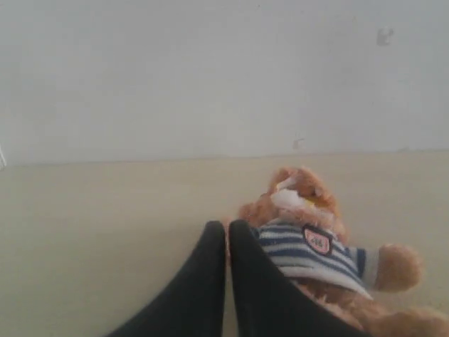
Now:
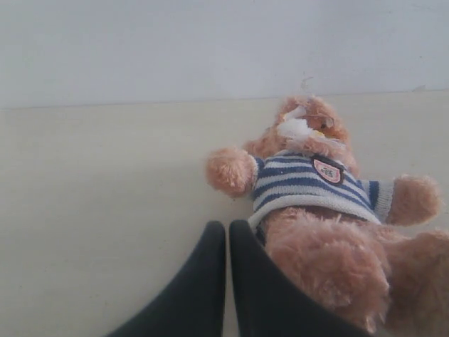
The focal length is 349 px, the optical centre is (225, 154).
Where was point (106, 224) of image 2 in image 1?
[109, 289]
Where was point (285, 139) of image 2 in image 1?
[278, 209]
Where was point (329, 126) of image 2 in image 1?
[318, 195]
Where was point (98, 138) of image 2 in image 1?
[102, 198]
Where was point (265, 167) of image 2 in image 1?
[260, 236]
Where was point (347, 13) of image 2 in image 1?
[333, 84]
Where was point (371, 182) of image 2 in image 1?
[358, 250]
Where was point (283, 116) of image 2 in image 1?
[276, 185]
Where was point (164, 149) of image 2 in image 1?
[164, 209]
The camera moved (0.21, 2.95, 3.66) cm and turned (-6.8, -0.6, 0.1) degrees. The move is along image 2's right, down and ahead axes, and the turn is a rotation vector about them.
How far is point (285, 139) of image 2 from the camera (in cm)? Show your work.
In image 1: (278, 209)
Lens distortion: small
With the camera's turn undone = (278, 209) rotated by (6.8, 0.6, -0.1) degrees = (281, 167)
Parallax in y = 167 - 139 = 28 px
Pixels from centre = 167 - 154 = 13 px
Depth = (focal length * move down - pixels from centre * move ahead) / parallax = (349 * 2.95 - 13 * 3.66) / 28 = (1029.55 - 47.58) / 28 = 981.97 / 28 = 35.1 cm
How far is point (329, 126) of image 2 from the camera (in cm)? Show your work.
In image 1: (318, 195)
Lens distortion: small
With the camera's turn undone = (318, 195) rotated by (6.8, 0.6, -0.1) degrees = (321, 153)
Parallax in y = 153 - 126 = 27 px
Pixels from centre = 153 - 154 = -1 px
Depth = (focal length * move down - pixels from centre * move ahead) / parallax = (349 * 2.95 - (-1) * 3.66) / 27 = (1029.55 - (-3.66)) / 27 = 1033.21 / 27 = 38.3 cm
